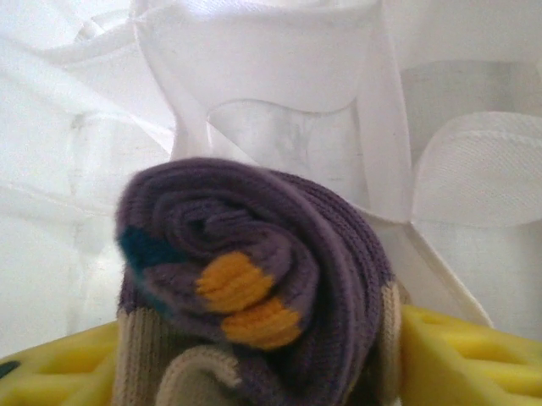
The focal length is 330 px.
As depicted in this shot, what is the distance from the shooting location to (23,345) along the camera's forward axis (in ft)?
0.585

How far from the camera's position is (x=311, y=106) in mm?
170

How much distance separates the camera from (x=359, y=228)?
0.234ft

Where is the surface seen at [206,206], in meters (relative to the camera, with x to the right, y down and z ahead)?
(-0.013, 0.001, 0.063)

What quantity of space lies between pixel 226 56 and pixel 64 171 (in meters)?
0.117

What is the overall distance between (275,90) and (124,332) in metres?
0.145

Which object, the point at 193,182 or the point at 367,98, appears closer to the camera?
the point at 193,182

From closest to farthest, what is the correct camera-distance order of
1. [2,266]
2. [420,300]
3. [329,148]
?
[420,300], [329,148], [2,266]

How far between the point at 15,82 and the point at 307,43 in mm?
193

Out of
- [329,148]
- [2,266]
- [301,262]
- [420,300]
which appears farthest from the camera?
[2,266]

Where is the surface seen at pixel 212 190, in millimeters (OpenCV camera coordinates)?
(-12, -2, 63)

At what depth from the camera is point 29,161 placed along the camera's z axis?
0.662ft

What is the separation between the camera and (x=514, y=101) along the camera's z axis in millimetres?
150

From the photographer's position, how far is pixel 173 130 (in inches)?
7.26

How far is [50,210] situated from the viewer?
0.629ft

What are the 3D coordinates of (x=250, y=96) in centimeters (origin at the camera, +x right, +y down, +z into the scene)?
(-1.3, -5.8, 17.8)

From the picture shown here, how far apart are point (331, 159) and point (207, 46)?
3.91 inches

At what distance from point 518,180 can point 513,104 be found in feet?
0.119

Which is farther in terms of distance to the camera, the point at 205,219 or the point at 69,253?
the point at 69,253

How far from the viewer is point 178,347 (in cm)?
6.2

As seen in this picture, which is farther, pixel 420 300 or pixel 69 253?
pixel 69 253

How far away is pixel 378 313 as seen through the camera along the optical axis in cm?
6.7

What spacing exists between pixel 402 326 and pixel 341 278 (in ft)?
0.083
